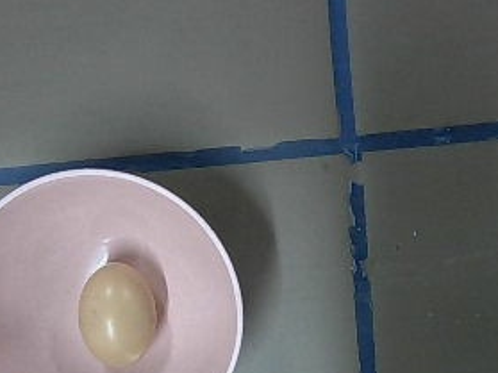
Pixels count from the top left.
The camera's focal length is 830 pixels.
1. If the image were rotated by two quarter turns, would the egg at column 118, row 304 sit on the left or right?
right
2. Which way, left or right, should the robot turn its wrist to bring the egg at column 118, row 304 to the middle of the picture?
left
